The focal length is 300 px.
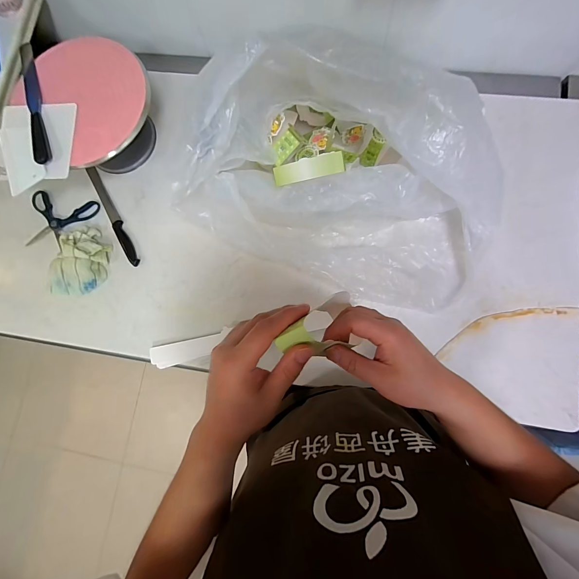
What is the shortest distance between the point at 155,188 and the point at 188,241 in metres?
0.17

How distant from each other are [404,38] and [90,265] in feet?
2.85

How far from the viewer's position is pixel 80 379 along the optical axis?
161.5 cm

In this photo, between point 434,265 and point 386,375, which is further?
point 434,265

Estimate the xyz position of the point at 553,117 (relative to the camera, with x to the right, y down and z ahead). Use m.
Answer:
(0.593, -0.388, 0.647)

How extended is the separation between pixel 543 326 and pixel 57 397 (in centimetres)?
210.2

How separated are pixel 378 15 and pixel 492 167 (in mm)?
420

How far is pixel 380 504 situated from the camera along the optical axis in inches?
10.20

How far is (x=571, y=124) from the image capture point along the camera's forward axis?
641 millimetres

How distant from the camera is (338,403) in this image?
1.374 ft

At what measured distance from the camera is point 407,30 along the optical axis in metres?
0.64

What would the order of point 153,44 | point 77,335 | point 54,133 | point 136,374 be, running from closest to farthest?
point 54,133 → point 77,335 → point 153,44 → point 136,374

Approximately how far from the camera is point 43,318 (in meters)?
0.71

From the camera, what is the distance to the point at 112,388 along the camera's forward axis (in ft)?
5.11

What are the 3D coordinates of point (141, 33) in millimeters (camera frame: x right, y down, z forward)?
(-382, -662, 771)

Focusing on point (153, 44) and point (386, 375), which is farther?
point (153, 44)

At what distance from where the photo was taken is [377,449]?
0.33m

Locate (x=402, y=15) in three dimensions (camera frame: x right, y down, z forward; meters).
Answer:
(0.237, -0.575, 0.611)

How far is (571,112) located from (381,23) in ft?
1.54

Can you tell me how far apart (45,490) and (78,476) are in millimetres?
156

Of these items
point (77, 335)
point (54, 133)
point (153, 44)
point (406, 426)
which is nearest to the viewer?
point (406, 426)

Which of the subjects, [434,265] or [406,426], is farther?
[434,265]

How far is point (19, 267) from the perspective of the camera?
74.2cm
